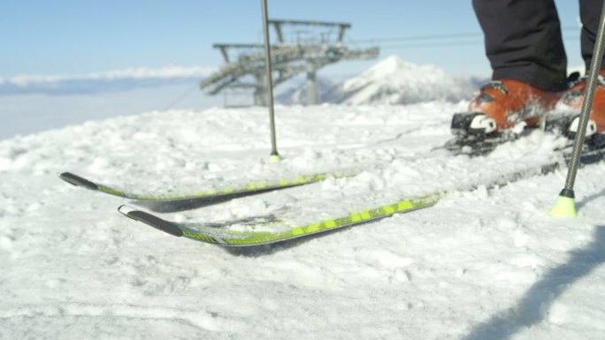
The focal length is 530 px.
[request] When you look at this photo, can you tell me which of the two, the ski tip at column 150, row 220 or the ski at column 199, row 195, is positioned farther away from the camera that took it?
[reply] The ski
